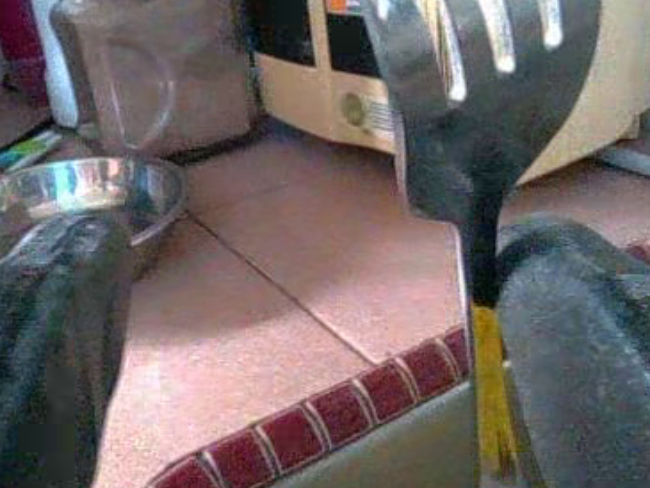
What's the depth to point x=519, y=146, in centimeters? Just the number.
9.5

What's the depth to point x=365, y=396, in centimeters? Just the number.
25.7

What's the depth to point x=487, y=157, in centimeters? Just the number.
9.5

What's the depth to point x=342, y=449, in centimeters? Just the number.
24.9

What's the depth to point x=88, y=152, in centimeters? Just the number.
53.3

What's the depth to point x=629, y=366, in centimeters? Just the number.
7.0

